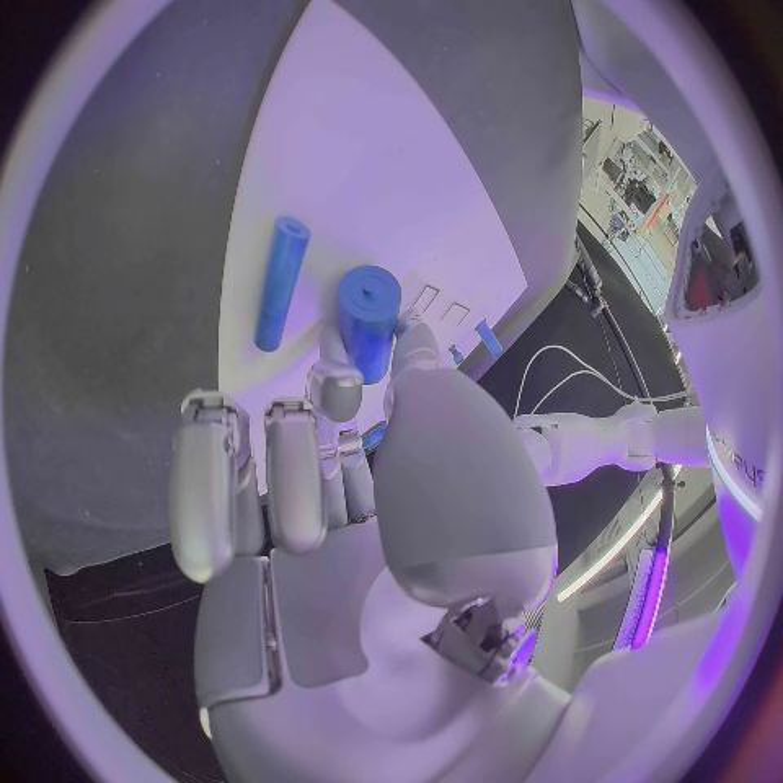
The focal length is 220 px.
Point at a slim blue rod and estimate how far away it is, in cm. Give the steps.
Position in the image: (281, 283)
Edge pixels: (265, 351), (295, 219)
Size in pixels = √((295 - 265)² + (351 - 219)²) = 135 px
Physical size ≈ 5.0 cm
Depth = focal length × physical size / size in pixels = 220 × 5.0 / 135 = 8.1 cm
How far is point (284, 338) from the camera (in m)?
0.118
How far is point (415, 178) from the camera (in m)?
0.089
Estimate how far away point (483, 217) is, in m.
0.135
